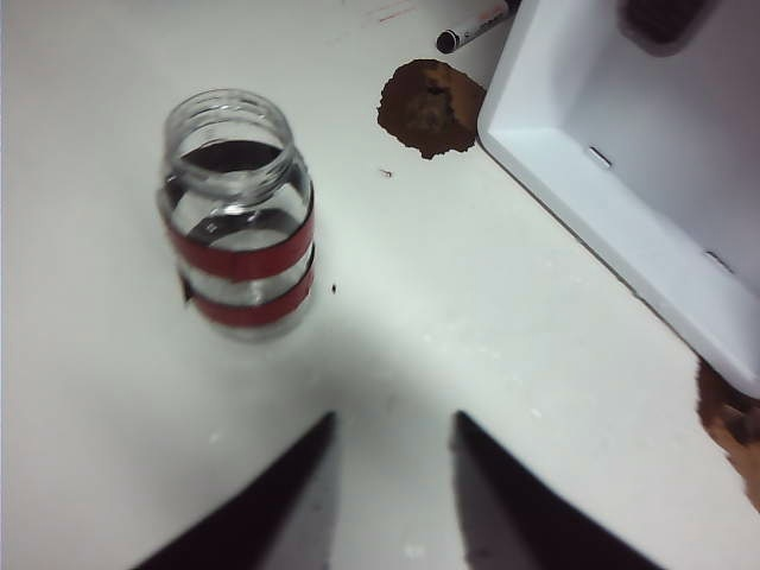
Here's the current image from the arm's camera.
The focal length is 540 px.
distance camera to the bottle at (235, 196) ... 0.199m
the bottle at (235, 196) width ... 0.059m
